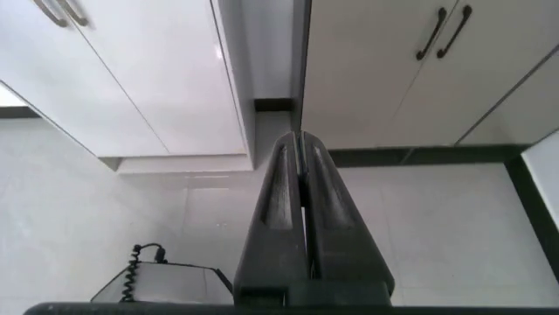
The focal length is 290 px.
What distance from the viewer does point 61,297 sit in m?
0.959

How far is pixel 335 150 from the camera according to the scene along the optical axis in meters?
1.027

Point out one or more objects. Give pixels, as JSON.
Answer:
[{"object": "white cabinet", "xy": [131, 79]}, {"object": "coiled cord", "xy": [131, 278]}]
